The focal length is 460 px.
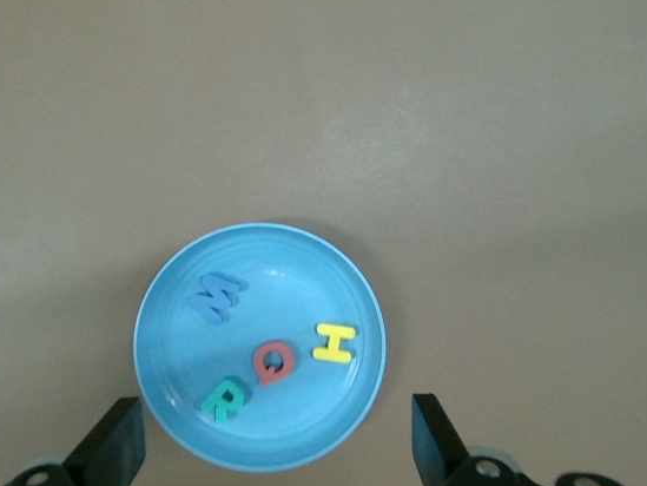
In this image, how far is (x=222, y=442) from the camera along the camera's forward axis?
1.218ft

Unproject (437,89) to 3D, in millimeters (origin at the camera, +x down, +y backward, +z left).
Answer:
(-127, -375, -94)

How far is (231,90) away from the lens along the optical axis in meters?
0.37

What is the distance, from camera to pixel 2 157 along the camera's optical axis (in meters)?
0.36

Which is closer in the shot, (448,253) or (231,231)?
(231,231)

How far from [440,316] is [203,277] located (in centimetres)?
19.9

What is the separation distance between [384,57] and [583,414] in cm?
34.8

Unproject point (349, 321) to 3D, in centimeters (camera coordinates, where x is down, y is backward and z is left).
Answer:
(6.4, -37.5, -2.1)

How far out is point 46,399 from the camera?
377 mm

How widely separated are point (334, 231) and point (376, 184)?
5.2 cm

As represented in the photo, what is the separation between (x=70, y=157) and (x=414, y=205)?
11.28 inches

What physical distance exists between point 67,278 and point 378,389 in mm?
277

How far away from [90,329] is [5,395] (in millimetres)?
92

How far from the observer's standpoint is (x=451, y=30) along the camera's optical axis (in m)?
0.37

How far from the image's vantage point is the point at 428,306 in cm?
38.7

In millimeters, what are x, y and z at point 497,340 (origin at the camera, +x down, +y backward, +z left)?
(82, -391, -148)

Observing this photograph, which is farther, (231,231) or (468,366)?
(468,366)

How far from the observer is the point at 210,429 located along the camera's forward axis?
37.3cm

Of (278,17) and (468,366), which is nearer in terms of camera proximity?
(278,17)

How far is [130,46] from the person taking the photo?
14.23 inches

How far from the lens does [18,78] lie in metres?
0.36
